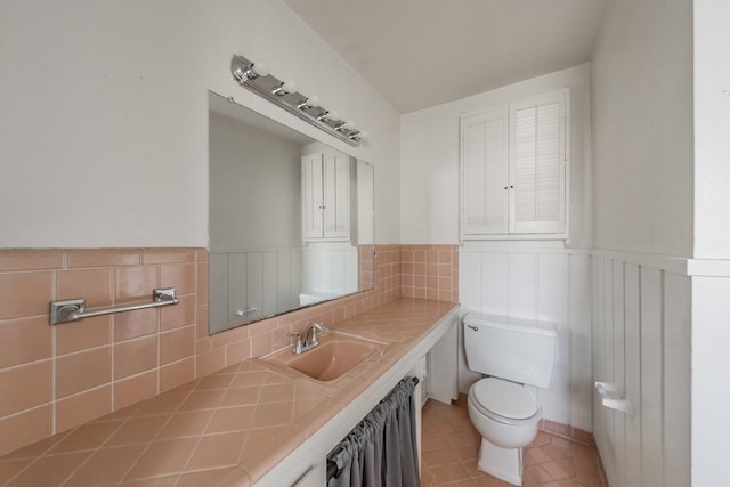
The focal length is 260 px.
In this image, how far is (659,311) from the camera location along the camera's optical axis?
76cm

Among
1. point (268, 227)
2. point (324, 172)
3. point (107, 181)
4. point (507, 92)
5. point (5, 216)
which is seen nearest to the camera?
point (5, 216)

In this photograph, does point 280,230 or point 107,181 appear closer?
point 107,181

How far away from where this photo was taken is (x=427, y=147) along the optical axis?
7.33 feet

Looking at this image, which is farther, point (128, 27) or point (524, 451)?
point (524, 451)

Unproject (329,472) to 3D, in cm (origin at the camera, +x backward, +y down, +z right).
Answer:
(-80, 71, -11)

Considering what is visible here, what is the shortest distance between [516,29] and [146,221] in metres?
1.96

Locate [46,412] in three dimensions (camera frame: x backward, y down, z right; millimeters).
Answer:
(-617, 402, -759)

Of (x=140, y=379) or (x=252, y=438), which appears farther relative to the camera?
(x=140, y=379)

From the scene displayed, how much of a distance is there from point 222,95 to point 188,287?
0.73 meters

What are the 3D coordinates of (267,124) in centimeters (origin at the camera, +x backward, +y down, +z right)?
(-118, -54, -45)

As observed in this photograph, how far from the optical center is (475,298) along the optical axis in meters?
2.03

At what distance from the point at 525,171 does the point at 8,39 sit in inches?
90.4

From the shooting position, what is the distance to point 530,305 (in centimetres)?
183

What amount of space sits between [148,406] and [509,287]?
2.04 meters

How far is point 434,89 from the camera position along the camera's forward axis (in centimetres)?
196

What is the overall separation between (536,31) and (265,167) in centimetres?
164

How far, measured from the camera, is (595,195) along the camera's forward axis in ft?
5.02

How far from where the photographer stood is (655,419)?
2.51 ft

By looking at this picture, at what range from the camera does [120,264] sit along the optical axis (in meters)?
0.74

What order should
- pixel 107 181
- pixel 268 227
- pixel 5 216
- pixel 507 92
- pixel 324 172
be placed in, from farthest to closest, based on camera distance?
1. pixel 507 92
2. pixel 324 172
3. pixel 268 227
4. pixel 107 181
5. pixel 5 216

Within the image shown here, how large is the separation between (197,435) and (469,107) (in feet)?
8.00

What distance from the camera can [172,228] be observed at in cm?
86
